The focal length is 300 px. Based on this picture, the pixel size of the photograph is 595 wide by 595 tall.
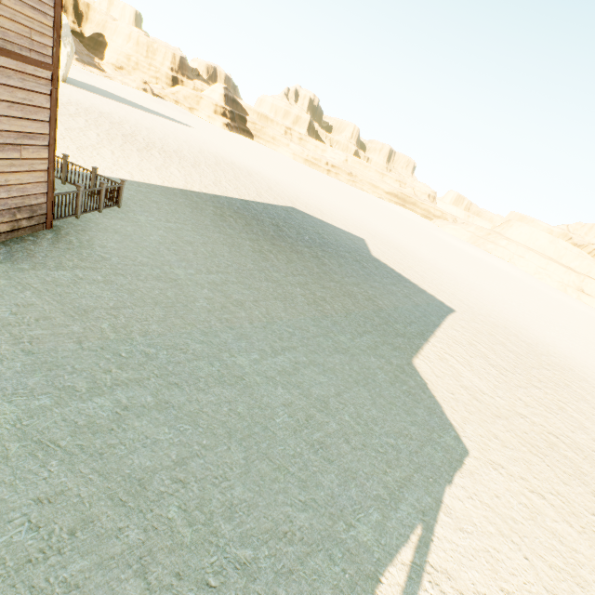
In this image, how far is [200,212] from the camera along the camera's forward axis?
13.9 metres

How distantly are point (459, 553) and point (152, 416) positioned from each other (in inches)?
210

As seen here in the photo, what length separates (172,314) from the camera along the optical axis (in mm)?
6887

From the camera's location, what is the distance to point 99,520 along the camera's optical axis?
3369mm

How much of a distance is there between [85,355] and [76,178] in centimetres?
964

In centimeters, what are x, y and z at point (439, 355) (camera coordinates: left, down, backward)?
(-524, 215, -1099)

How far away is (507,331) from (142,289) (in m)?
19.9

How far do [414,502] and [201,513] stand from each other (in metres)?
3.67

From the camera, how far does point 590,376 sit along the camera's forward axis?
16953mm

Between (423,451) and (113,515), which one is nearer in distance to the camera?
(113,515)

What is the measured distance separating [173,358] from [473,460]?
700 centimetres

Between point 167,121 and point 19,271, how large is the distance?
4403 centimetres

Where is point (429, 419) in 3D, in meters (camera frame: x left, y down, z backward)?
(-3.32, 3.06, -7.45)

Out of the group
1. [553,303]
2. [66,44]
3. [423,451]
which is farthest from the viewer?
[553,303]

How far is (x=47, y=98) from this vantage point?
6.36 metres

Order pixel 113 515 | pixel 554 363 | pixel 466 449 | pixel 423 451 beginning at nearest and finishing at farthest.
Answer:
1. pixel 113 515
2. pixel 423 451
3. pixel 466 449
4. pixel 554 363

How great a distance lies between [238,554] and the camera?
361cm

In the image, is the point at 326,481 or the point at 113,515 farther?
the point at 326,481

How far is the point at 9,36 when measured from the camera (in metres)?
5.25

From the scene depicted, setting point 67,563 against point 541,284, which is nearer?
point 67,563

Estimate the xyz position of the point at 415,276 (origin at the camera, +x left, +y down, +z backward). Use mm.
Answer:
(-8190, -1457, -20719)

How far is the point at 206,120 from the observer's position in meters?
74.8

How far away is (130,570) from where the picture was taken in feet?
10.3
